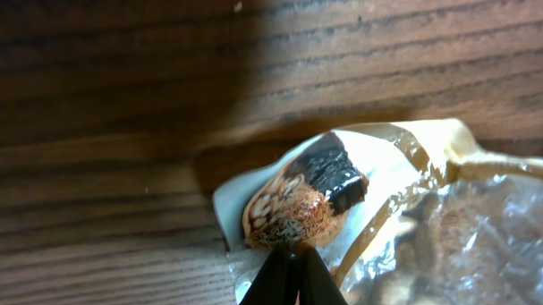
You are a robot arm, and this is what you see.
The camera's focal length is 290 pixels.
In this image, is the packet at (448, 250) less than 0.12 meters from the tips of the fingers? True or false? True.
